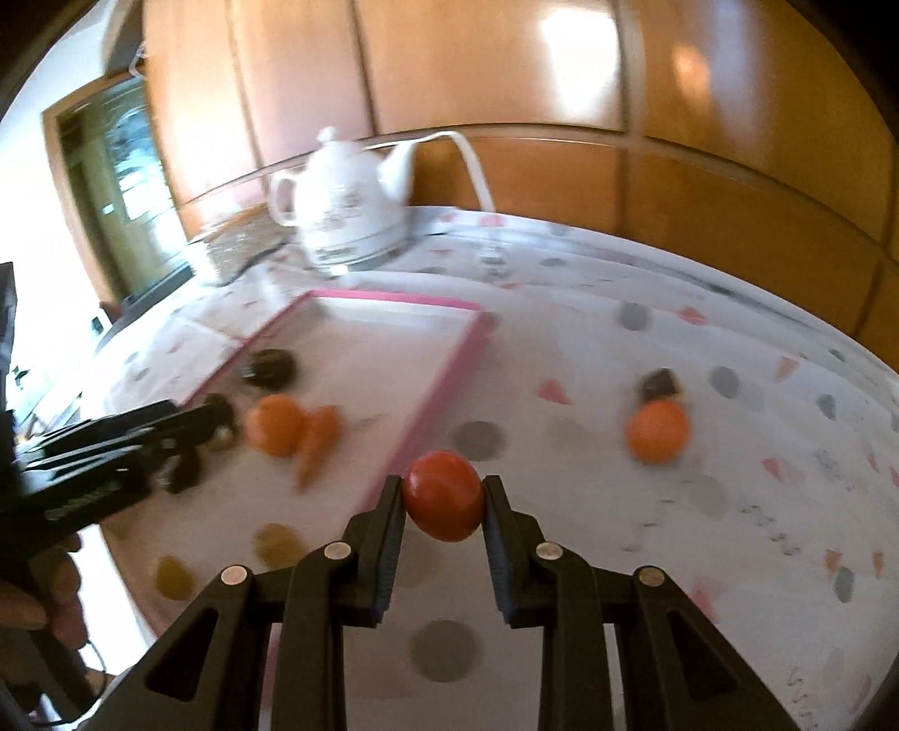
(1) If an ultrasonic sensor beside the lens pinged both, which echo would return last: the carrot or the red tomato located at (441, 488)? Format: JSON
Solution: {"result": "the carrot"}
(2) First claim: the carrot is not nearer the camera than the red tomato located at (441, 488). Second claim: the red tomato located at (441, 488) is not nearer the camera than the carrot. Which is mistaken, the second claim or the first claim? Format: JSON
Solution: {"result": "the second claim"}
